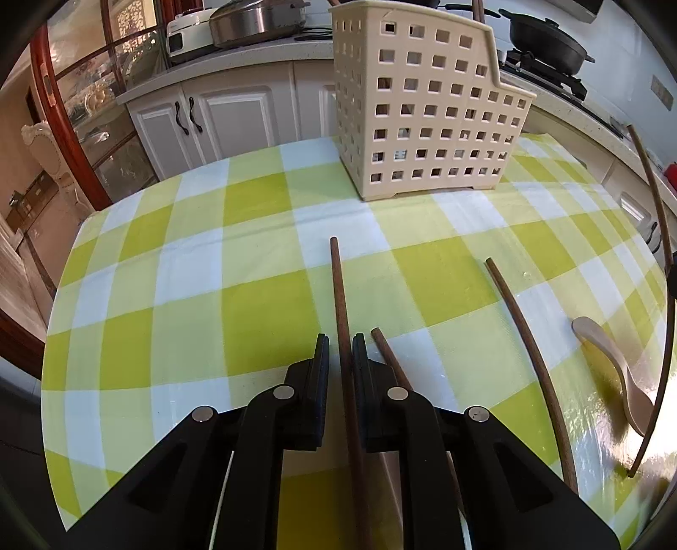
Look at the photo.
Operator: What's the 3D distance the point at (406, 431) to the point at (534, 238)?
Robot: 0.204 m.
Operator: Need the closer of the point at (342, 427) and the point at (247, 208) to the camera.
Robot: The point at (342, 427).
Operator: From the camera, how far is the point at (491, 203)?
Robot: 0.199 m.
